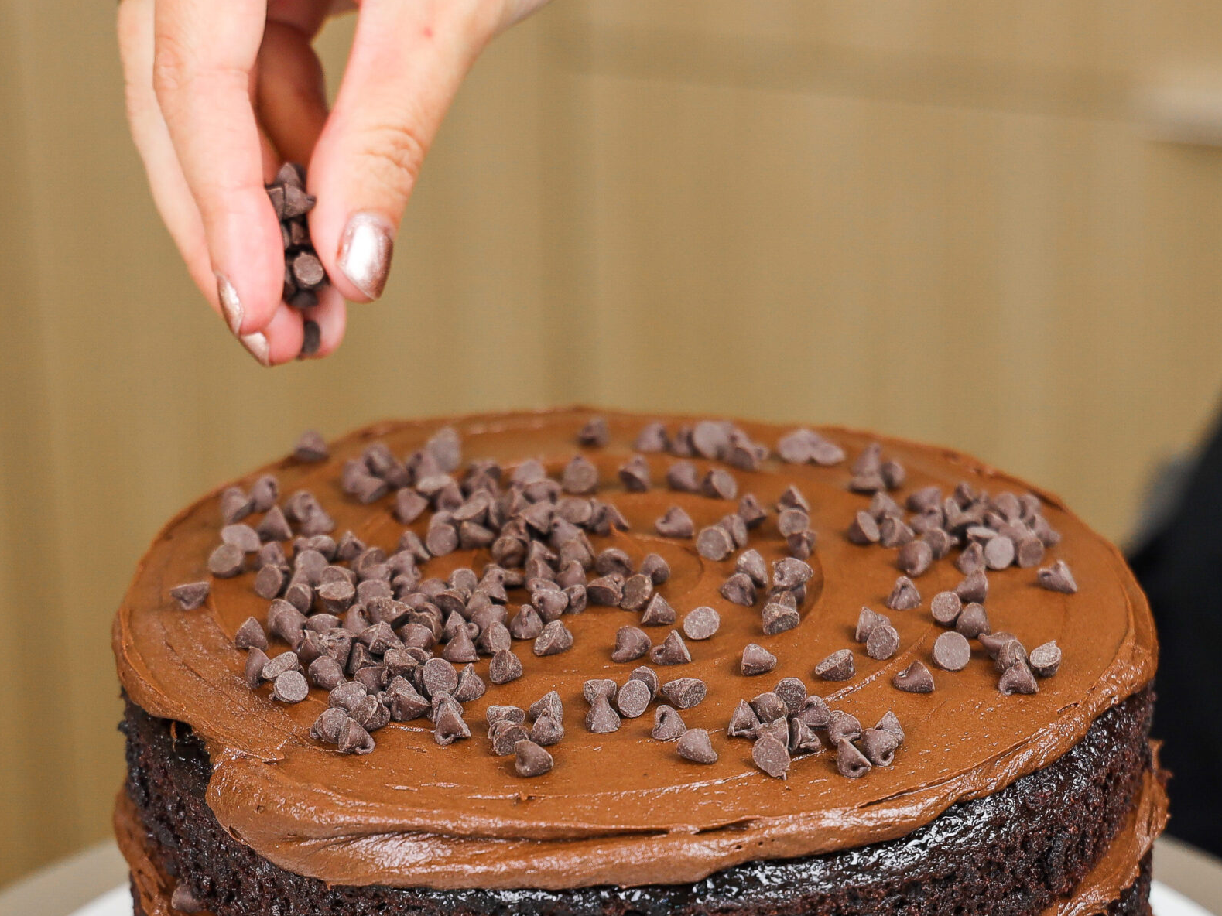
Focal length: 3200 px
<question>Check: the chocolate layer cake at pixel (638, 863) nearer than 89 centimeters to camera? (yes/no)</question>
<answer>yes</answer>
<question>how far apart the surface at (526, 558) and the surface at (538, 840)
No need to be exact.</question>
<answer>roughly 10 centimeters</answer>
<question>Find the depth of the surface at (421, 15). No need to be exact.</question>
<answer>roughly 62 centimeters</answer>
